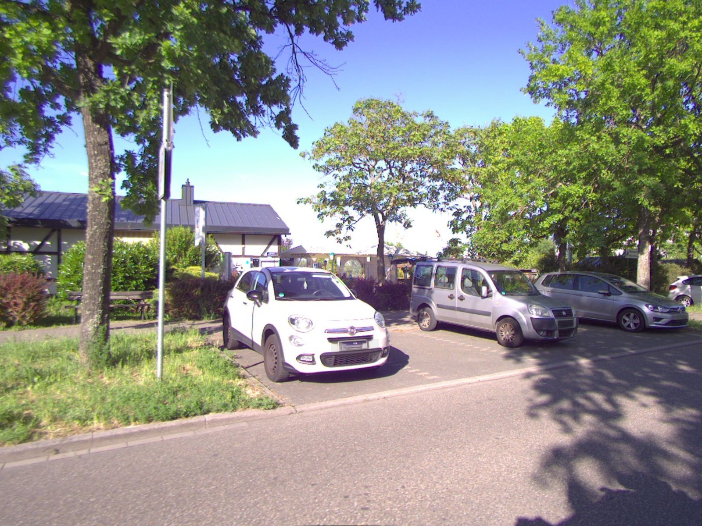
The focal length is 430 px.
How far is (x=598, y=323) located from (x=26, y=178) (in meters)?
18.1

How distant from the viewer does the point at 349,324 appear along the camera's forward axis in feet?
19.5

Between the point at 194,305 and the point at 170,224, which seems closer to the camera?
the point at 194,305

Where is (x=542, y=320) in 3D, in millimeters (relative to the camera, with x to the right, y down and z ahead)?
(3867, 1114, 8758)

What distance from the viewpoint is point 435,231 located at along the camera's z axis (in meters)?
38.3

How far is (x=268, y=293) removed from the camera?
660 cm

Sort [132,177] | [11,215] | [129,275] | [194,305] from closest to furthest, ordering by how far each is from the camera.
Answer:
[132,177]
[194,305]
[129,275]
[11,215]

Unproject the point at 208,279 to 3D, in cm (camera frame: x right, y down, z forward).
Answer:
(-401, 45, 1209)

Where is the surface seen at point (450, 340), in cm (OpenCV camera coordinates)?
(217, 162, 941)

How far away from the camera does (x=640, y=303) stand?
11635mm

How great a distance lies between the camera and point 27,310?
9785 millimetres

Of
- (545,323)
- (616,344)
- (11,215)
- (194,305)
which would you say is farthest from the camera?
(11,215)

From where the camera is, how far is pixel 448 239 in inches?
874

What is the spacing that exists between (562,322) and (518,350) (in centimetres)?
125

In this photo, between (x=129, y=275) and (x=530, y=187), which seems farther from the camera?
(x=530, y=187)

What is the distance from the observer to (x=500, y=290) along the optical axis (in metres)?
9.57

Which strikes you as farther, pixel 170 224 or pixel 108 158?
pixel 170 224

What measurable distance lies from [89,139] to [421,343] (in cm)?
675

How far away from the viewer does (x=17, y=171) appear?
44.9ft

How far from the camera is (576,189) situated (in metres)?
12.0

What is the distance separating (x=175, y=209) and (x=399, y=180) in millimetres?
10193

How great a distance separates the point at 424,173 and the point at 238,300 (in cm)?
1465

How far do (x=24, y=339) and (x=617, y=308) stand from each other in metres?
14.2
